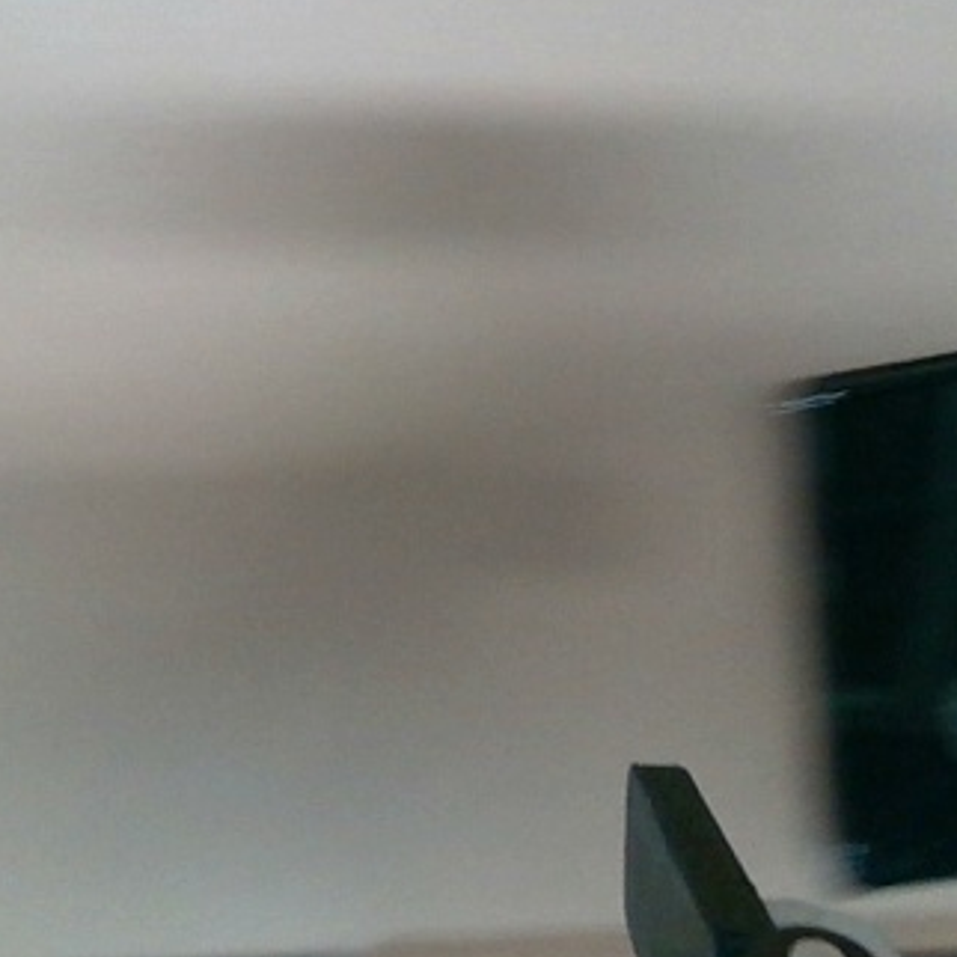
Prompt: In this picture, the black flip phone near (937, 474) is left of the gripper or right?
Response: Right

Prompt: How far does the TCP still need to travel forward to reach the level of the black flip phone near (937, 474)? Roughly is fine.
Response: 6 inches

